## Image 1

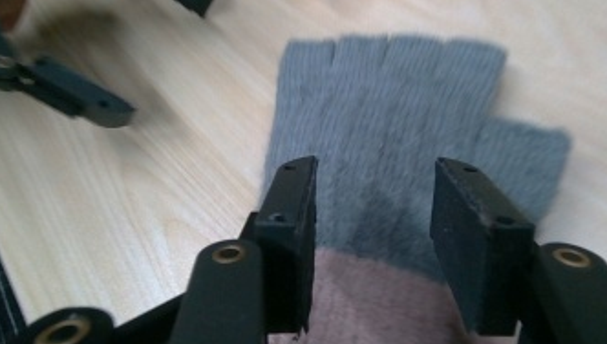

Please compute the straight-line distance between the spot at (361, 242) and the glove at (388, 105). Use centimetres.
Looks like 5.6 centimeters.
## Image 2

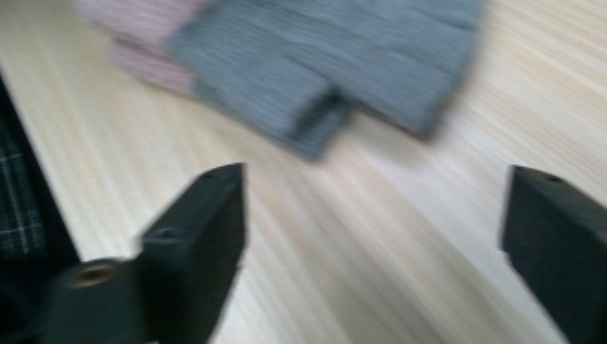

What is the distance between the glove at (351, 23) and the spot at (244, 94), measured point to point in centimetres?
The distance is about 5.4 centimeters.
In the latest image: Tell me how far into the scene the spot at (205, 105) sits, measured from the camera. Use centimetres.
I'd say 17.7 centimeters.
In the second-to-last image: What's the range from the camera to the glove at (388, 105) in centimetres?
Depth: 16.0 centimeters.
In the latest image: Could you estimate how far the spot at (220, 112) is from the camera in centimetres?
I'd say 17.3 centimeters.
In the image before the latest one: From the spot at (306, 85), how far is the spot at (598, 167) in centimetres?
12.0 centimeters or so.
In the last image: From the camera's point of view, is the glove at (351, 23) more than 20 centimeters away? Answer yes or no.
No.
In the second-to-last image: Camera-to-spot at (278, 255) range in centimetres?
The camera is 7.3 centimeters from the spot at (278, 255).
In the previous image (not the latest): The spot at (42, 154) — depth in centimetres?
That's 22.0 centimeters.
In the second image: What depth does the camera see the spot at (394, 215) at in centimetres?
Its depth is about 13.6 centimeters.
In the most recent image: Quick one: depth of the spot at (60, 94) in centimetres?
20.1 centimeters from the camera.
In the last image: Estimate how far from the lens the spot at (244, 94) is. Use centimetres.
I'd estimate 15.6 centimeters.
